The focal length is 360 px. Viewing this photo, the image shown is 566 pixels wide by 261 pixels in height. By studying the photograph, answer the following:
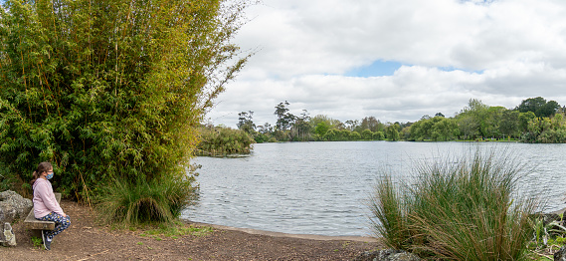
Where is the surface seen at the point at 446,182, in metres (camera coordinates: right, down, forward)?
(1.84, 0.59, 4.07)

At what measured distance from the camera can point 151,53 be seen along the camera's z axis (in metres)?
6.55

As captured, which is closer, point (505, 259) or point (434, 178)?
point (505, 259)

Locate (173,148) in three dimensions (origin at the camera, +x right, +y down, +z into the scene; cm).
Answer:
(-231, 39, 752)

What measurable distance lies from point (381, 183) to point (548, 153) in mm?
35322

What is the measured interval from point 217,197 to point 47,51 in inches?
297

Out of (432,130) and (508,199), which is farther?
(432,130)

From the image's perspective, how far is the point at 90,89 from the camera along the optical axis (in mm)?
6286

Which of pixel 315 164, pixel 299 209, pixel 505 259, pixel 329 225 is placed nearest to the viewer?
pixel 505 259

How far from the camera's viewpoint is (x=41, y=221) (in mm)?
4334

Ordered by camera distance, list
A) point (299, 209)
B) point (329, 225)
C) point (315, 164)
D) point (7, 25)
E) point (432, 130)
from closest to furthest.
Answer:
point (7, 25) < point (329, 225) < point (299, 209) < point (315, 164) < point (432, 130)

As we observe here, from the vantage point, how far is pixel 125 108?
21.4 feet

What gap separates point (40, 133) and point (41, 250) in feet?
7.44

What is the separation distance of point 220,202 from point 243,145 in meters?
29.9

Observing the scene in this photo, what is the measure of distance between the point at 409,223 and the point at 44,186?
4.42 meters

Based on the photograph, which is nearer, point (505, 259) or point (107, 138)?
point (505, 259)

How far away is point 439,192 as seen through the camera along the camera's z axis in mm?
3858

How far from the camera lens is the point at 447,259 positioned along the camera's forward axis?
3.36 metres

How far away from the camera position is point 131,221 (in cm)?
614

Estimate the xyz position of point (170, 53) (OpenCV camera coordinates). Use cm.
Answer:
(-216, -148, 683)

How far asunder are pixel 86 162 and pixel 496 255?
676 centimetres

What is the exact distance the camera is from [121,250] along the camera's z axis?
4830 mm

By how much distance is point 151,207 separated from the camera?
6267 millimetres
